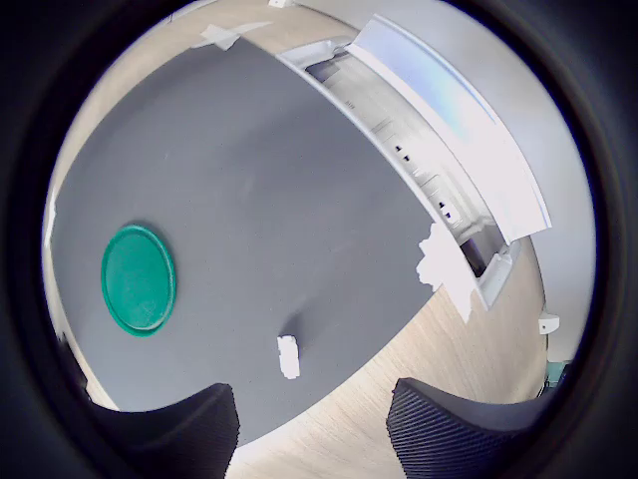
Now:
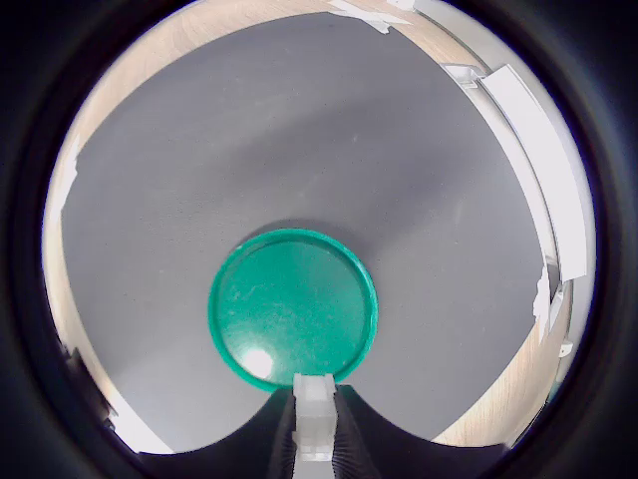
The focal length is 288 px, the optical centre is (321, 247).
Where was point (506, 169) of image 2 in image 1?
[340, 126]
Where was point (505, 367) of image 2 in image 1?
[383, 346]
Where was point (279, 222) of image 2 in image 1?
[128, 224]
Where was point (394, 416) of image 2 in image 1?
[224, 375]
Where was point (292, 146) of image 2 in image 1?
[136, 175]
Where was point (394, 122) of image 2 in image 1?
[199, 131]
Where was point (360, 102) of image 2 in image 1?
[178, 126]
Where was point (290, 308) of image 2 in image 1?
[133, 276]
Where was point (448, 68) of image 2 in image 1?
[288, 52]
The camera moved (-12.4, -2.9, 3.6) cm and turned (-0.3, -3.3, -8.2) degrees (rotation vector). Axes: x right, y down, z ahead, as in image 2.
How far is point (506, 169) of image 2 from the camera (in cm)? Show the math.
Same point in image 1: (340, 126)
Lens distortion: too large to triangulate
Depth by eye ~ 18.3 cm
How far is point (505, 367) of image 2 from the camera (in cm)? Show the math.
Same point in image 1: (383, 346)
Lens distortion: too large to triangulate
Depth by eye ~ 16.9 cm
